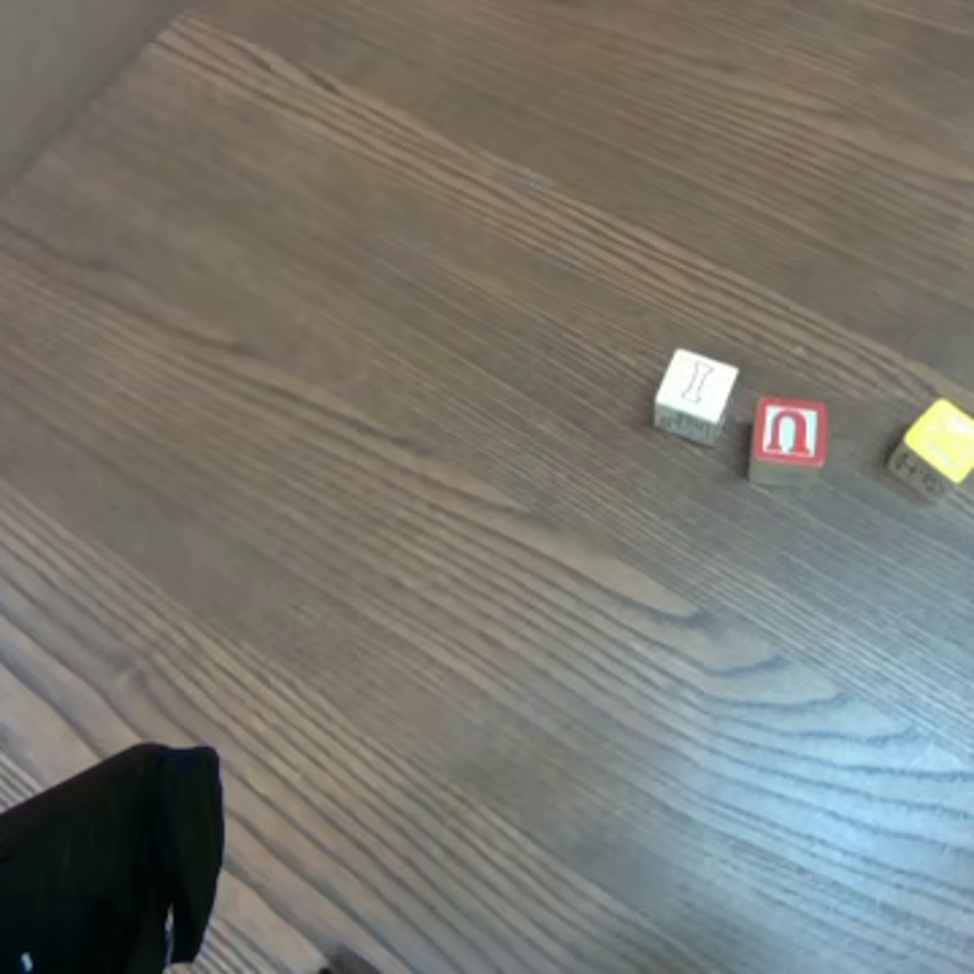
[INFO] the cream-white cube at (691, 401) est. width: 3.1cm
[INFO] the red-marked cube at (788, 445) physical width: 3.2cm
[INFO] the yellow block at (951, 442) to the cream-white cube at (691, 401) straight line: 11.4cm
